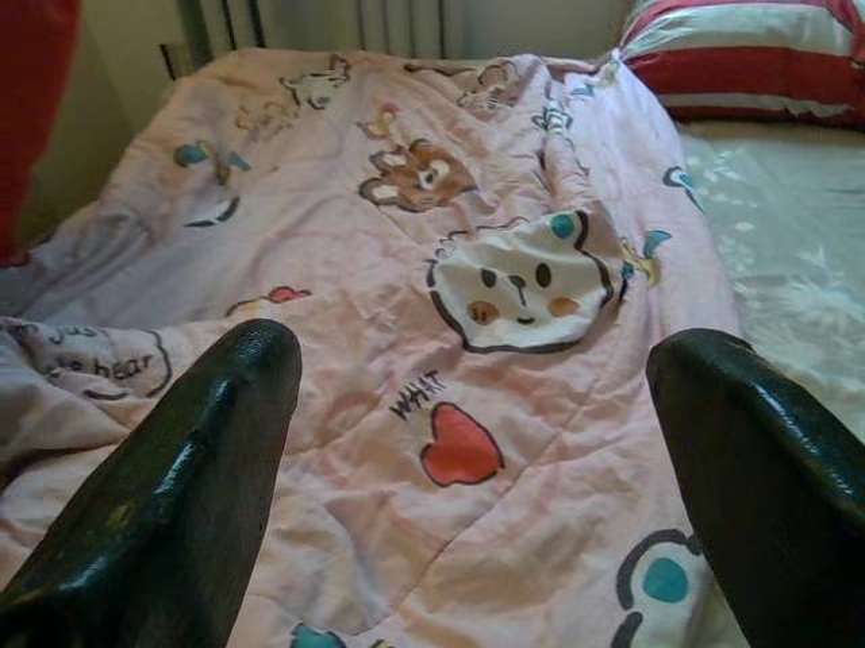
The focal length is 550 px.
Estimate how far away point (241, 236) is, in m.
0.659
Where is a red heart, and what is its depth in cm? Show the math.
Location: (464, 455)
Edge pixels: (432, 429), (483, 479)
Apparent size = sqrt((483 - 432)^2 + (479 - 429)^2) = 71 px
Real size ≈ 5.8 cm
Depth = focal length * real size / apparent size = 550 * 5.8 / 71 = 44.9 cm
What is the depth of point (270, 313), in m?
0.542
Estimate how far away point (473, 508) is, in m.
0.408
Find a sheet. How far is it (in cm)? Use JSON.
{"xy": [476, 277], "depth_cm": 55.9}
